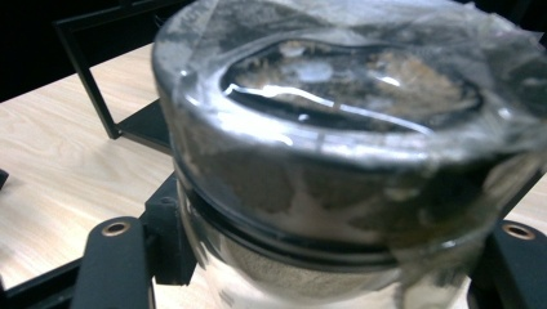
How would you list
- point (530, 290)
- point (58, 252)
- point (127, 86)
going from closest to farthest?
point (530, 290)
point (58, 252)
point (127, 86)

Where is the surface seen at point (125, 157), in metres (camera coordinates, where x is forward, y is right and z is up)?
(0.274, -0.144, -0.003)

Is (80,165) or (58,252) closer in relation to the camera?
(58,252)

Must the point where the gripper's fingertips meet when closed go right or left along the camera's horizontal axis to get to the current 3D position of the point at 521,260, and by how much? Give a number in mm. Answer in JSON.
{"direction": "right", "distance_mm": 44}

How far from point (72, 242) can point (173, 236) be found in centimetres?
16.8

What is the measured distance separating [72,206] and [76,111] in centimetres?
17.8

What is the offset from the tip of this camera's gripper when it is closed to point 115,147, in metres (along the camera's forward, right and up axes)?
(0.174, -0.170, 0.014)

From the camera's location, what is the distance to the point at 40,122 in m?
0.322

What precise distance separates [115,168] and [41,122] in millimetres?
144

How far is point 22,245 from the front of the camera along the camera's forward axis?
0.191 m

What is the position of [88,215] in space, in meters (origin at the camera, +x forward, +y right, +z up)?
(0.212, -0.140, -0.047)

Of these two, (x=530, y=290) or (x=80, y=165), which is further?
(x=80, y=165)

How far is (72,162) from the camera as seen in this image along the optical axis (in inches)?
10.37

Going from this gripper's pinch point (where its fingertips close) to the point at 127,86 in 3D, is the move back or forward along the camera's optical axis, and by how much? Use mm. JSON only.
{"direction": "forward", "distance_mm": 331}

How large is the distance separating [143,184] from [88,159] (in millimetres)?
74

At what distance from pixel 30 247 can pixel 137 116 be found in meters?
0.205

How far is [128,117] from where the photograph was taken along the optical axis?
0.360m

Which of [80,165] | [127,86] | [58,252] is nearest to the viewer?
[58,252]

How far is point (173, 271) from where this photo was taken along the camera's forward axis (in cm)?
7.5

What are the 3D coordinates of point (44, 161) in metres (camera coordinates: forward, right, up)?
(0.264, -0.217, -0.007)

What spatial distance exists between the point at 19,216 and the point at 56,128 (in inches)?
5.42

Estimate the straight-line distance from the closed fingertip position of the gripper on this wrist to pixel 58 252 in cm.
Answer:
18.0

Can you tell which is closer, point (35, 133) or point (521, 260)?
point (521, 260)

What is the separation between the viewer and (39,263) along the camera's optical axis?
0.593ft

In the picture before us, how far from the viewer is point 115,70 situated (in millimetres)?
494

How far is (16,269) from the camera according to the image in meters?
0.177

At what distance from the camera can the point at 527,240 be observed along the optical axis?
0.065m
